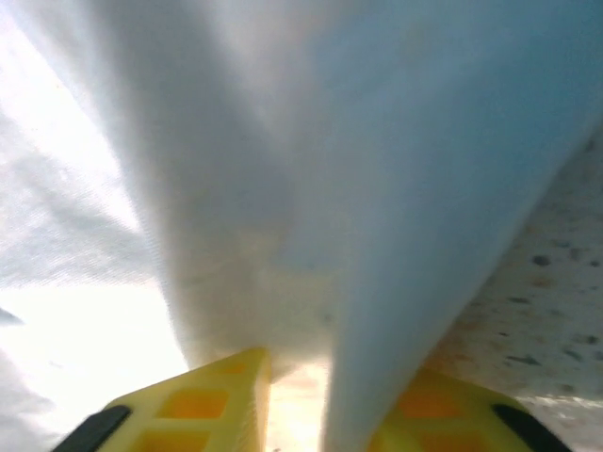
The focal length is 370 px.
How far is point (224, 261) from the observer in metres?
0.096

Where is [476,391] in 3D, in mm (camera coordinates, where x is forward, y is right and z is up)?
(67, 32, -29)

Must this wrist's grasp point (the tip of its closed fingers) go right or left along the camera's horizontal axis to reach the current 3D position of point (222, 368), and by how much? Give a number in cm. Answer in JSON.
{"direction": "left", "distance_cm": 1.8}

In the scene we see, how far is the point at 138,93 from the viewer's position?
82 mm

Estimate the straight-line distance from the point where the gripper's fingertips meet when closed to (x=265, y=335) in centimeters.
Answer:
1.6

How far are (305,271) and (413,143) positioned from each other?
0.038 meters

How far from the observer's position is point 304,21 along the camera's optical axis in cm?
6.0

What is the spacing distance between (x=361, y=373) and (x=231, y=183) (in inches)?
1.98

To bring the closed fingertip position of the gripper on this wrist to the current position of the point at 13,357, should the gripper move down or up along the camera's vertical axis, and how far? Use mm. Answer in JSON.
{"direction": "down", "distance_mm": 27}

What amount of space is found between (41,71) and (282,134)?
6.6 centimetres

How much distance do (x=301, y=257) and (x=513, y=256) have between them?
4.3cm

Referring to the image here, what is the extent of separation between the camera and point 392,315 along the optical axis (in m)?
0.080

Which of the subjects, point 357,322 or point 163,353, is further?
point 163,353

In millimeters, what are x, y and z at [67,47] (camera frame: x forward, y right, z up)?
(83, -54, 42)

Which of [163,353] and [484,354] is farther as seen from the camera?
[163,353]

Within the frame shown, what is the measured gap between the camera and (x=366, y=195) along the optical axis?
0.071 meters

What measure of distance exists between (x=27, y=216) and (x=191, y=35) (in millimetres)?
98

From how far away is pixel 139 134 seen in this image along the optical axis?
8.8cm

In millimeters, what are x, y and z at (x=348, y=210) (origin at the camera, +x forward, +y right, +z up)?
(74, 9, 4)

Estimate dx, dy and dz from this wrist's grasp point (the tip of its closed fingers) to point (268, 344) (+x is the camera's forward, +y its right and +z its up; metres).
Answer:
(0.010, -0.011, 0.003)

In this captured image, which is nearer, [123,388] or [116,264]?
[116,264]

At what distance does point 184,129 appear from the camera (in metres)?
0.082

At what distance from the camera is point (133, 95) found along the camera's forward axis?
83 mm

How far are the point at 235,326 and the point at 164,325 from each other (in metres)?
0.031

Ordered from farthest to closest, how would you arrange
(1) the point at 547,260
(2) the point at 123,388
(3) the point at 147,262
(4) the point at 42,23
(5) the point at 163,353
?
(2) the point at 123,388, (5) the point at 163,353, (3) the point at 147,262, (4) the point at 42,23, (1) the point at 547,260

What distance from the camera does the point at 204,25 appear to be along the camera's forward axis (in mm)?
68

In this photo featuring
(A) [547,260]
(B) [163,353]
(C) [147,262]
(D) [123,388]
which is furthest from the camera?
(D) [123,388]
